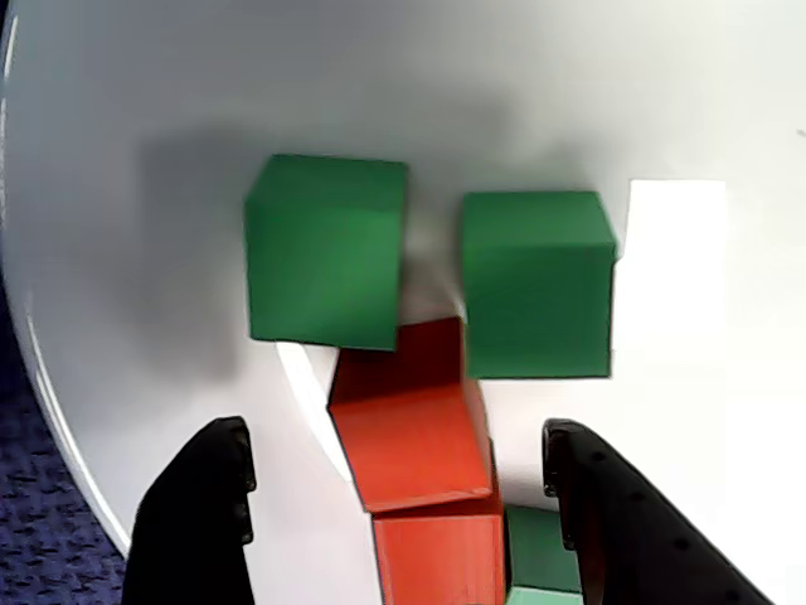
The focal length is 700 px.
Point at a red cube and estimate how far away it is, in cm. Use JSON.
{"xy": [407, 410], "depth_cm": 10.3}
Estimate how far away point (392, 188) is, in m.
0.097
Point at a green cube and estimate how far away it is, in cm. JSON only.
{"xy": [323, 217], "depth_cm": 8.9}
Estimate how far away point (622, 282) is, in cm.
11.8
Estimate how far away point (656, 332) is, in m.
0.122
